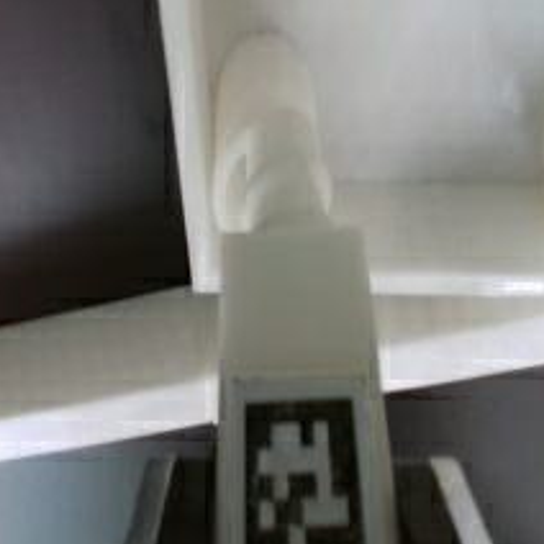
Depth-wise, the spot at pixel (257,103) or the spot at pixel (124,352): which comes first?
Going with the spot at pixel (257,103).
depth from camera for the spot at pixel (62,155)
(Unit: mm)
The spot at pixel (62,155) sits about 150 millimetres away.
Say which is more distant from the camera: the spot at pixel (242,106) or the spot at pixel (150,452).
the spot at pixel (150,452)
